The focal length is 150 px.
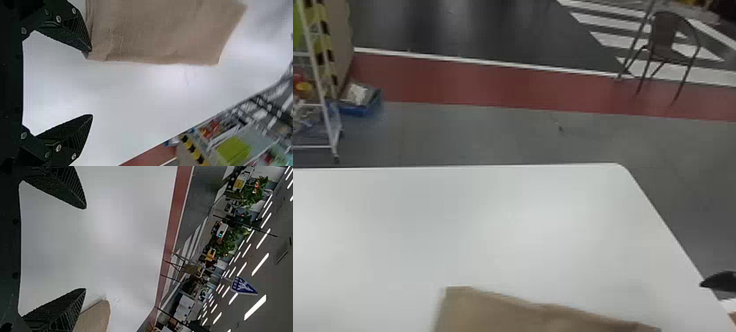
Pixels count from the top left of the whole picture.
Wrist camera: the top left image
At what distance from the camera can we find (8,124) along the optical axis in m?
0.088

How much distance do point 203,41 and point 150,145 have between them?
445mm

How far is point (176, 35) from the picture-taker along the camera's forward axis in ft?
1.145

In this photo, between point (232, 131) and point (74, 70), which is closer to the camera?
point (74, 70)

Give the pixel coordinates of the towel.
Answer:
(162,31)

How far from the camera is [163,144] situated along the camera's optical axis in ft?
8.386

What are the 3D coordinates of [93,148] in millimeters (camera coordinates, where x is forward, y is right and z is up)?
(459, -170, -203)

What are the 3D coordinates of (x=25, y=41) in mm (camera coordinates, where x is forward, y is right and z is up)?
(238, -198, 65)

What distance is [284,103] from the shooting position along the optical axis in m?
4.790

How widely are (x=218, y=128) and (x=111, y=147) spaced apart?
1687mm

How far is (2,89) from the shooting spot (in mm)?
86

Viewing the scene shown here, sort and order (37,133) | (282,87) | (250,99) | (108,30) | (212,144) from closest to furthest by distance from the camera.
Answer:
(108,30)
(37,133)
(212,144)
(250,99)
(282,87)

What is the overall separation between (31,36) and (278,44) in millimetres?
847

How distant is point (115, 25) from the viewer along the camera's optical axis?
282 mm

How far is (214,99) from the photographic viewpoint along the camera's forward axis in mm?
640

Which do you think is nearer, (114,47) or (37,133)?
(114,47)

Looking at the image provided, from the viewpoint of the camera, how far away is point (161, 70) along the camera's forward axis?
0.409m
